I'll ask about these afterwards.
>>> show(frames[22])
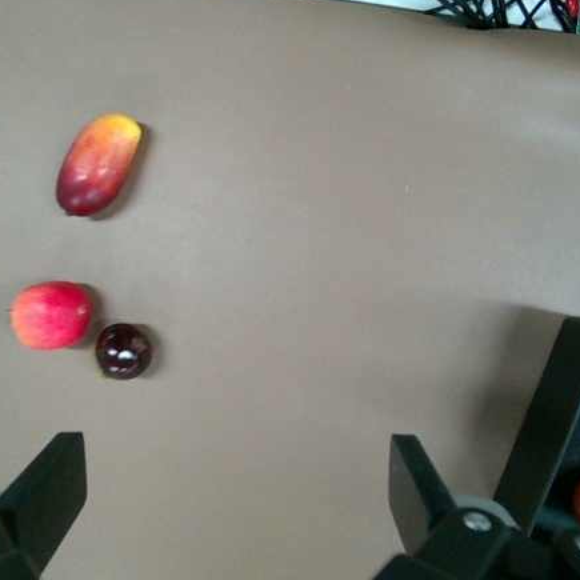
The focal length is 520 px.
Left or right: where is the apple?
left
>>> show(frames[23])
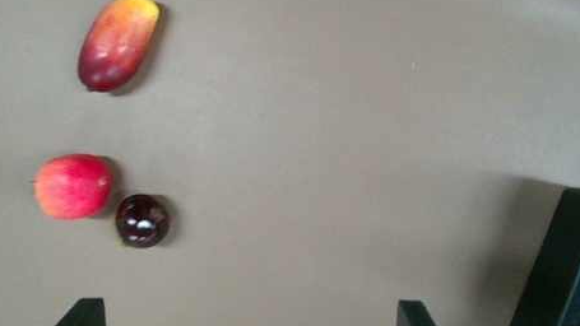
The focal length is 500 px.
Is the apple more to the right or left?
left
